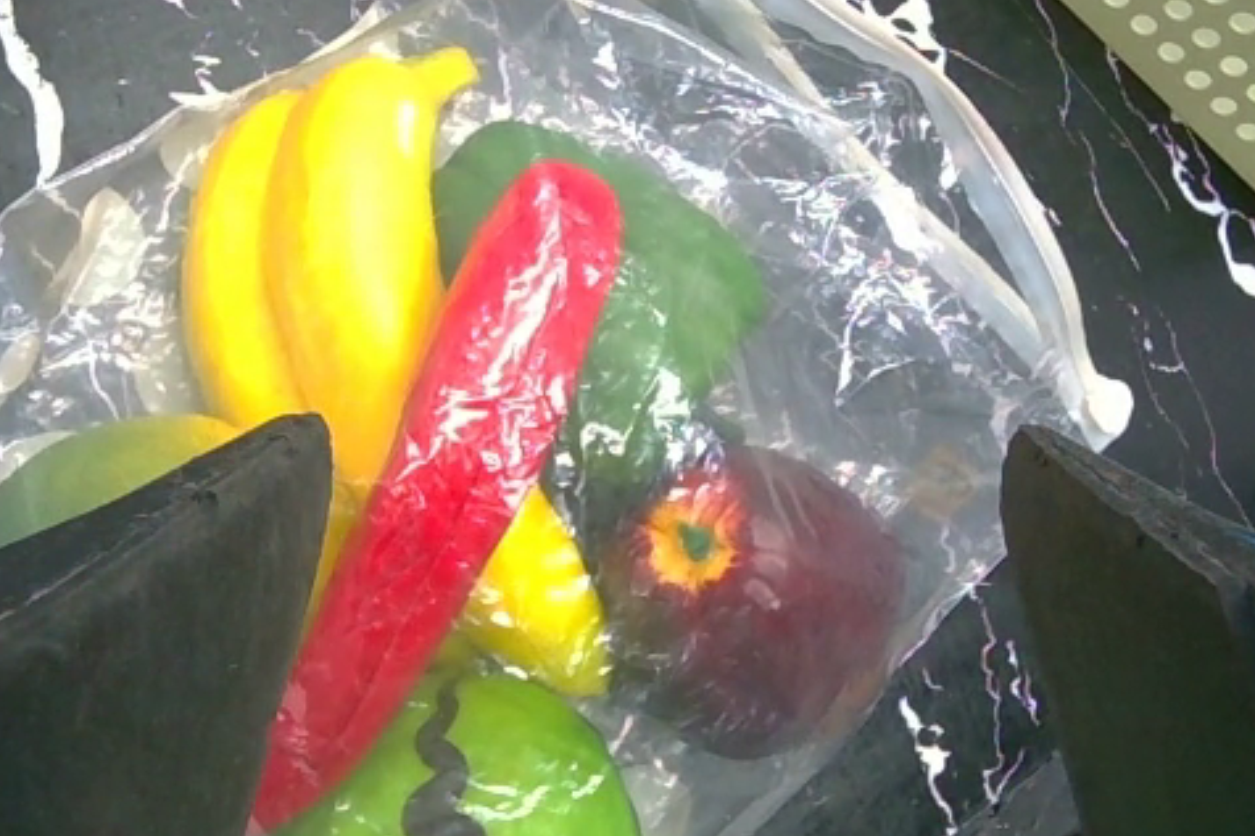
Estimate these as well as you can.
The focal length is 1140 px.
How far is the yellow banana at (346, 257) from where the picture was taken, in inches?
roughly 9.2 inches

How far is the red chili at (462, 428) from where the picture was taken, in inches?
roughly 8.7 inches

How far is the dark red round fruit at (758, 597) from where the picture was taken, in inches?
roughly 9.8 inches

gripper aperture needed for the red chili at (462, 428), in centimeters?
roughly 2.6 centimeters

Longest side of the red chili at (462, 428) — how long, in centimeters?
roughly 13.2 centimeters

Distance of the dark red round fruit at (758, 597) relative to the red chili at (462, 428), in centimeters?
roughly 7.6 centimeters

